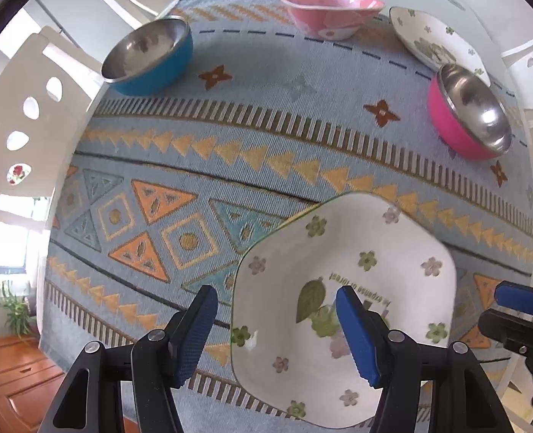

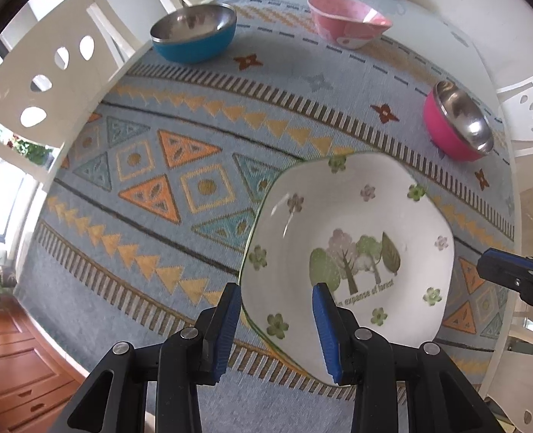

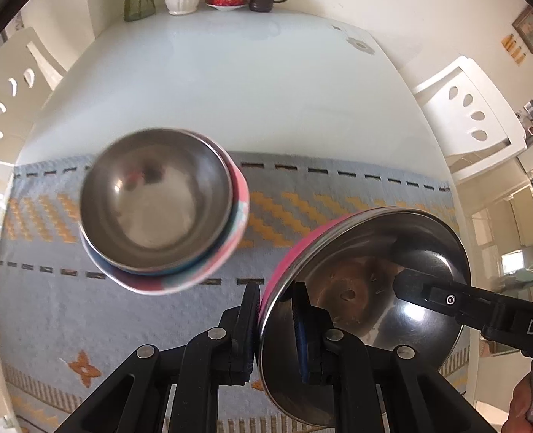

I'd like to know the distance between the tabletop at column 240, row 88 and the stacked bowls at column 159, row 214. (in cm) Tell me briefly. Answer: Straight line: 23.0 cm.
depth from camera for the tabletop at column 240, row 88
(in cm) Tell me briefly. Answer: Approximately 30.9 cm.
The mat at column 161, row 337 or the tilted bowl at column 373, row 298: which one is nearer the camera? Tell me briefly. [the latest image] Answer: Looks like the tilted bowl.
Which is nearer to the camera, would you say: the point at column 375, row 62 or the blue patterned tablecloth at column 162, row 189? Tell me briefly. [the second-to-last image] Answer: The blue patterned tablecloth at column 162, row 189 is nearer.
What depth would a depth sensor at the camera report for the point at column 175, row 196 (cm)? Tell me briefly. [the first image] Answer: Roughly 22.0 cm.
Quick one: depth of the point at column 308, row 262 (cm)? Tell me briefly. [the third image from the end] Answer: It's 17.3 cm away.
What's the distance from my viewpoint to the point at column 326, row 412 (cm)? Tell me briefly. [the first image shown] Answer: 13.6 cm or so.
